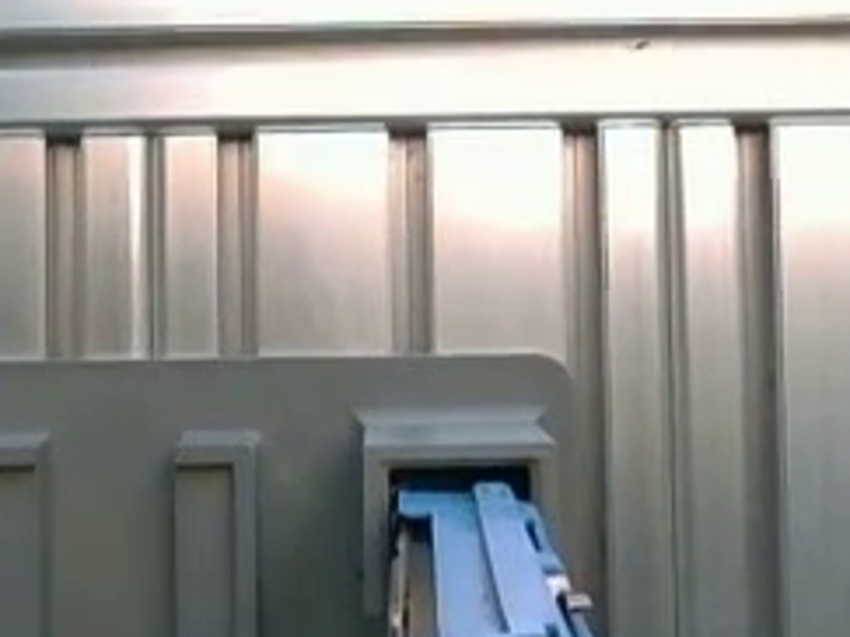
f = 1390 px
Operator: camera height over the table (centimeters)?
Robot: 31.4
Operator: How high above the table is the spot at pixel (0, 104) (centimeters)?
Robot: 0.0
